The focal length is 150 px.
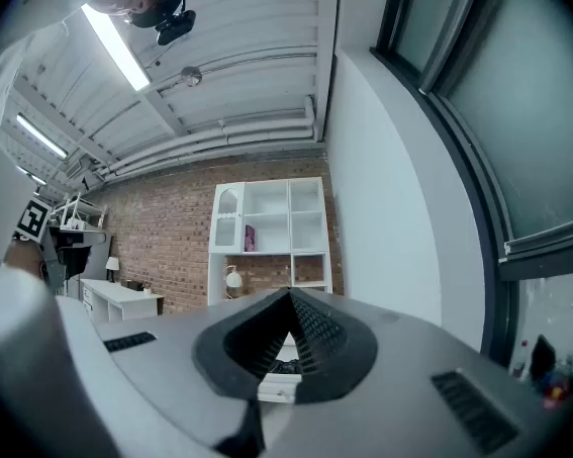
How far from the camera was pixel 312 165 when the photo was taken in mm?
1748

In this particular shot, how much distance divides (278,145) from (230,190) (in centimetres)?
92.8

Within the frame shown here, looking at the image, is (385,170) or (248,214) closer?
(385,170)

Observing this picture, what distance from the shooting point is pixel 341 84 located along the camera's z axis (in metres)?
0.890

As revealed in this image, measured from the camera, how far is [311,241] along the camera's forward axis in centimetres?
145.5

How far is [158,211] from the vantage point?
1.823 m

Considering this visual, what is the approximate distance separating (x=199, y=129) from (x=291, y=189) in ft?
5.581

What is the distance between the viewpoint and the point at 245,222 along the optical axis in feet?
4.458

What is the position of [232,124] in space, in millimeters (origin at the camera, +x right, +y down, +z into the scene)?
(-735, -1395, 1755)

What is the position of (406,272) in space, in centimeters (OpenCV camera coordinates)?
(45.7, 17.4, 49.0)

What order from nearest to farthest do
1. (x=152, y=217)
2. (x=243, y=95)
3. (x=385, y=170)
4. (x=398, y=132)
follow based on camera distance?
(x=398, y=132)
(x=385, y=170)
(x=243, y=95)
(x=152, y=217)

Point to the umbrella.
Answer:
[286, 366]

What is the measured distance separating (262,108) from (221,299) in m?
2.198

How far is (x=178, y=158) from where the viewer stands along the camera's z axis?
180.9 centimetres

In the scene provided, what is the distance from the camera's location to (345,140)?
1.063 meters

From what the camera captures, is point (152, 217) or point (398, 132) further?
point (152, 217)

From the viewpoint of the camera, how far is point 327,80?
1.022 m

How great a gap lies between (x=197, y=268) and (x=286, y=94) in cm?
222.8
